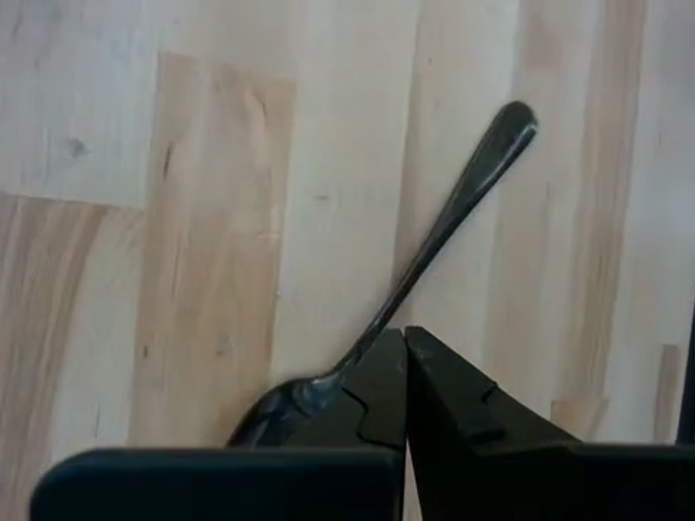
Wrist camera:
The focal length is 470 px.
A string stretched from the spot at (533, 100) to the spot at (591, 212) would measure 2.3 inches.
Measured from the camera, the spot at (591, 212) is 8.5 inches away.
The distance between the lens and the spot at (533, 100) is 7.8 inches.
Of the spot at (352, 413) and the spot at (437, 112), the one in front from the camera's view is the spot at (352, 413).
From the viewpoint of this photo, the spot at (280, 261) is 6.3 inches away.
